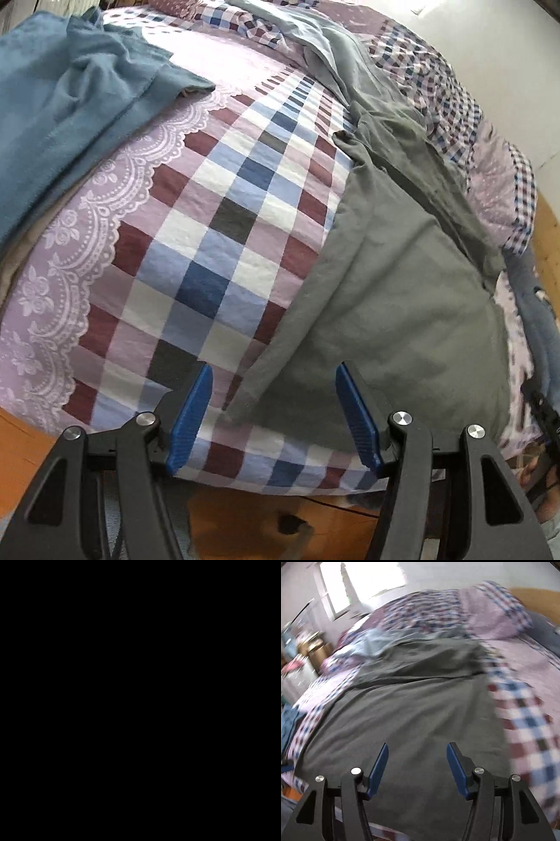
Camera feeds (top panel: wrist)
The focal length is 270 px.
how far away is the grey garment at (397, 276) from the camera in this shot 211mm
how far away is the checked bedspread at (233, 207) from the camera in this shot 164mm
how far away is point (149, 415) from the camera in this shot 68mm
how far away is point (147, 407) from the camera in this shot 126mm
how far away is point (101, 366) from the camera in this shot 117mm
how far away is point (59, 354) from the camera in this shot 107mm
